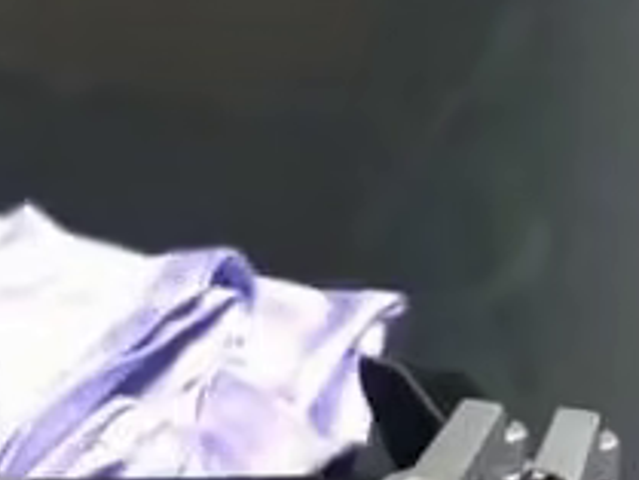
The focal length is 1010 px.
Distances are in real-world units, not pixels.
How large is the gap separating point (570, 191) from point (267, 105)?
0.423ft

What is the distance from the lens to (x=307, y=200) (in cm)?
37.2

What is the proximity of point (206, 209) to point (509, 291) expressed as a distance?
0.110 metres

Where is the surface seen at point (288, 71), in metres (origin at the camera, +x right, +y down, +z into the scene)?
(-0.015, -0.076, 0.453)

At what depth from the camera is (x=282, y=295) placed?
29.2 centimetres

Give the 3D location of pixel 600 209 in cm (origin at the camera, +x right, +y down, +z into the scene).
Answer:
(9.1, -1.1, 35.9)

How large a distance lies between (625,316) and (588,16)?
0.203m

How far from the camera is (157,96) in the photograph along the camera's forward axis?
443 millimetres

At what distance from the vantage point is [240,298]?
280mm

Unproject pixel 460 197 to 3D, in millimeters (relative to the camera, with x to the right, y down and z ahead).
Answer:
(47, -16, 368)

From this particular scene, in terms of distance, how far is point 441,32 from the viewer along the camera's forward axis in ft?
1.557

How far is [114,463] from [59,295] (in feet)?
0.181

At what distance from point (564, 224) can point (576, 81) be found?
99mm

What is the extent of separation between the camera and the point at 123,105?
43.7 centimetres

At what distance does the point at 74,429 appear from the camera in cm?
26.0

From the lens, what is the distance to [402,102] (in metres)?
0.424

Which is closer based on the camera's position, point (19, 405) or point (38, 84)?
point (19, 405)

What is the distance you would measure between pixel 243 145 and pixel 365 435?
17.5 cm

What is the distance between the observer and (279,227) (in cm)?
35.8
